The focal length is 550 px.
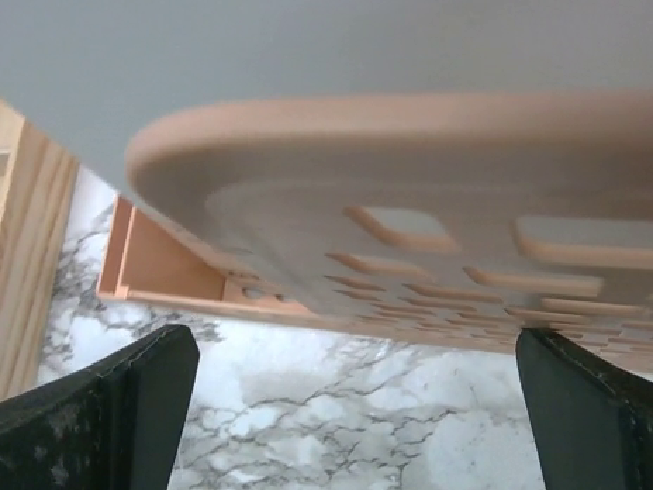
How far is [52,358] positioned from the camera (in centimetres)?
40.4

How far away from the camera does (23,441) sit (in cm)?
8.1

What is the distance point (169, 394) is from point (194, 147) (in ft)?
0.268

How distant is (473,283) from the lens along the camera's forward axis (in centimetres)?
10.8

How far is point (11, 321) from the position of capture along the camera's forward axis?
1.277ft

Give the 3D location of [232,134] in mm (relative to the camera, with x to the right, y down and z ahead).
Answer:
(-11, -13, 66)

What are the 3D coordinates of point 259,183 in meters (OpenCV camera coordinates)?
(-0.009, -0.008, 0.076)

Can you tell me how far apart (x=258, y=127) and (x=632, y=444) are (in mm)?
69

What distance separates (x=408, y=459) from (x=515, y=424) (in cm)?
6.0

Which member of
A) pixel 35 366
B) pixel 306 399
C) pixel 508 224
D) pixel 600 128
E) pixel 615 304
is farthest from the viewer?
pixel 35 366

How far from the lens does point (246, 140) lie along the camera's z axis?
0.065 metres

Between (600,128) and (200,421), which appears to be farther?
(200,421)

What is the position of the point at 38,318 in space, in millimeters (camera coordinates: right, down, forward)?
(-203, 53, 406)

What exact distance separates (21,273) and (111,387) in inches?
13.16

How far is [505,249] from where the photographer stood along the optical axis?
84 mm

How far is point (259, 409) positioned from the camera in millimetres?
329

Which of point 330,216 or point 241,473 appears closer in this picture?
point 330,216

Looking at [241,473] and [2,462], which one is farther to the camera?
[241,473]

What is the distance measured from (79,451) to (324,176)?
0.065 metres

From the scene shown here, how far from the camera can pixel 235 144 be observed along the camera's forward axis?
0.066 meters

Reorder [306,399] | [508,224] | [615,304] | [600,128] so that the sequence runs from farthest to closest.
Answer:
[306,399] → [615,304] → [508,224] → [600,128]

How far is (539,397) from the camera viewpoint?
124 mm

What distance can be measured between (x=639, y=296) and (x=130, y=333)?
1.135 ft
